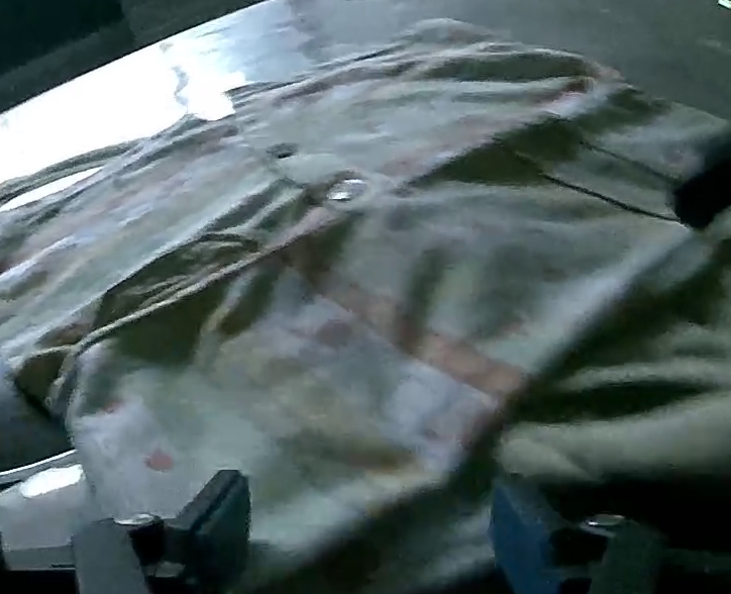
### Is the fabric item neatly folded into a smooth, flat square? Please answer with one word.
No

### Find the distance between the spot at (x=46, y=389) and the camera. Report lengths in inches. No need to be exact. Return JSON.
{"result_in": 10}

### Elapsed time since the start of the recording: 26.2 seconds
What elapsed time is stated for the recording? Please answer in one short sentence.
The stated elapsed time is 26.2 seconds.

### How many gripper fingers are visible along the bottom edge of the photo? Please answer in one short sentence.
There are two gripper fingers visible.

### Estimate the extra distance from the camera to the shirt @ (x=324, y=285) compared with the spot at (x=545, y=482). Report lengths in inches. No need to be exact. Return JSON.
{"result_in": 3}

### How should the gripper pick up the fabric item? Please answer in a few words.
Pinch a raised fold gently.

